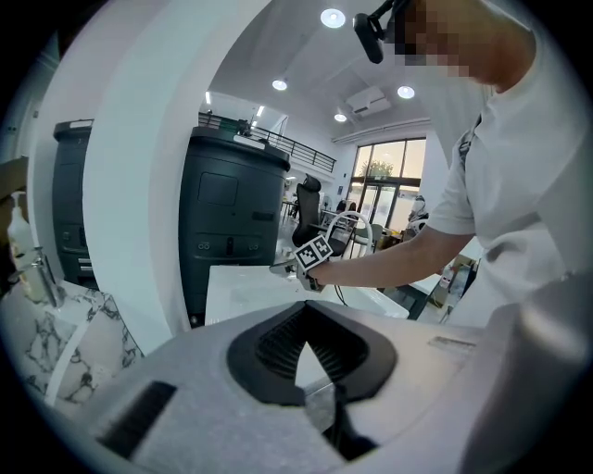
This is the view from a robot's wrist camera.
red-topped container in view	no
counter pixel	<251, 291>
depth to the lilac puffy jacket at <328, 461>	not in frame
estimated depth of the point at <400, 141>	393.7 cm
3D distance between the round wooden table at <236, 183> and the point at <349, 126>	not in frame
